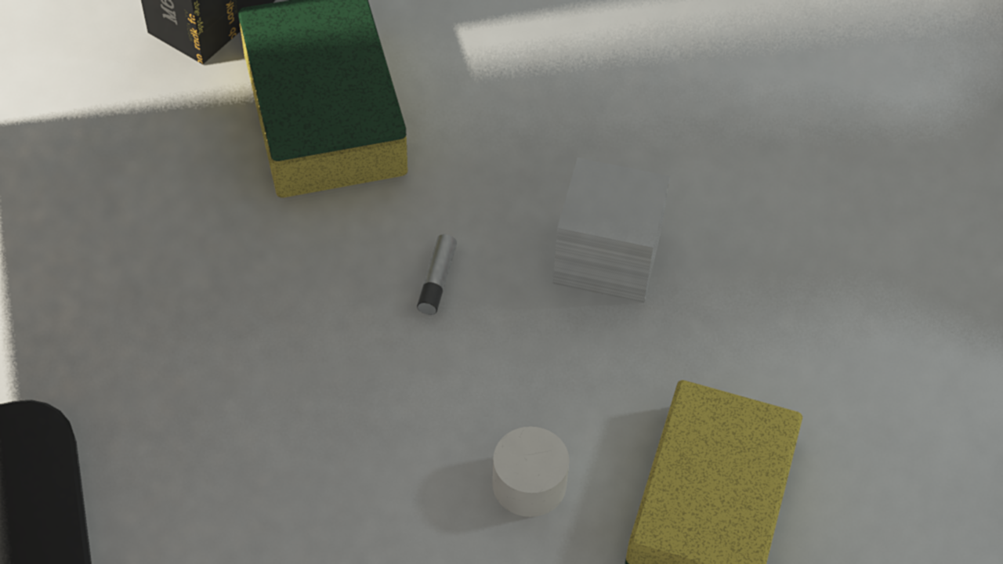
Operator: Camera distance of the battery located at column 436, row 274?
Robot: ~828 millimetres
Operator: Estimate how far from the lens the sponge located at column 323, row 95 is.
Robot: ~862 millimetres
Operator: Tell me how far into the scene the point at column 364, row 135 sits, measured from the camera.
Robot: ~847 millimetres
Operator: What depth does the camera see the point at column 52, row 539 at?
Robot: ~738 millimetres
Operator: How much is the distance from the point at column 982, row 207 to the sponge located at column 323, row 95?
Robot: ~351 millimetres
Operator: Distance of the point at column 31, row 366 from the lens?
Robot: ~803 millimetres
